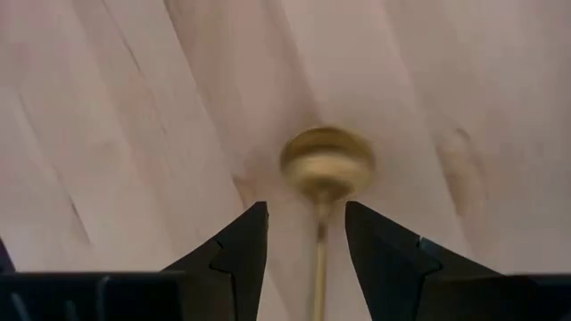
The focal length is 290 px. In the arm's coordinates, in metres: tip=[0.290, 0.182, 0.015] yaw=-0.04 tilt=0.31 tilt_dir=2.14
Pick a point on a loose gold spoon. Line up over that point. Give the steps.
Loose gold spoon: at (327, 160)
Going straight down, the gripper lands at: (316, 197)
Gap right in the image: about 0.005 m
Gap up in the image: about 0.017 m
Image right, in the arm's axes = (cos(yaw), sin(yaw)) = (cos(-0.04), sin(-0.04)) = (0.999, -0.040)
Image up, in the arm's axes = (-sin(yaw), cos(yaw)) = (0.040, 0.999)
Move = gap right * image right + gap up * image up = 0.005 * (0.999, -0.040) + 0.017 * (0.040, 0.999) = (0.006, 0.017) m
Target = tip + move = (0.290, 0.182) + (0.006, 0.017) = (0.296, 0.199) m
Length of the move = sqrt(0.006^2 + 0.017^2) = 0.018 m
Lined up before the move (within 0.02 m)? 0.018 < 0.02, so yes
